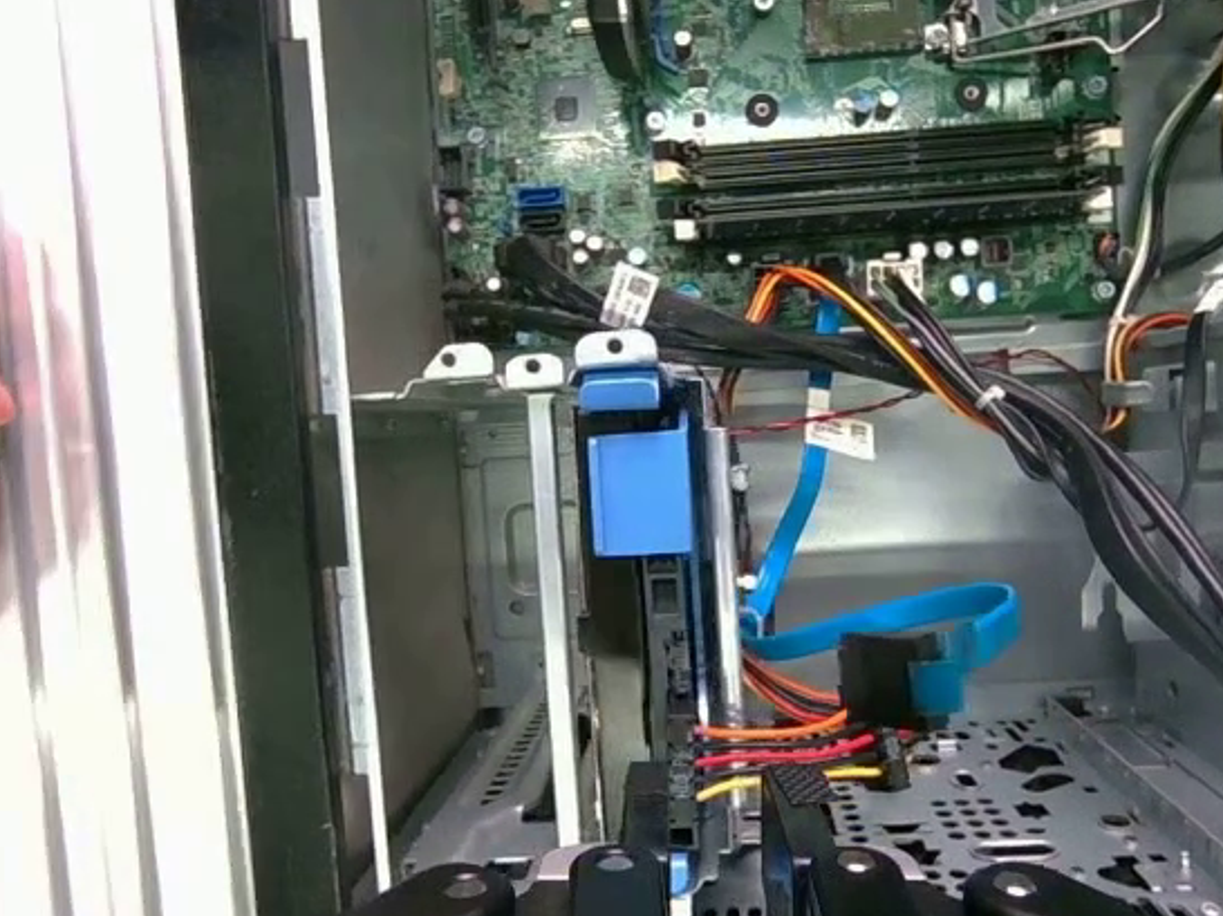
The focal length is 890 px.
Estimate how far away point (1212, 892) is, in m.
0.211
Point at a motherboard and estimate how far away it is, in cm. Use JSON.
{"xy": [699, 99], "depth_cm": 32.5}
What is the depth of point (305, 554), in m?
0.180
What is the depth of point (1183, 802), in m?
0.242
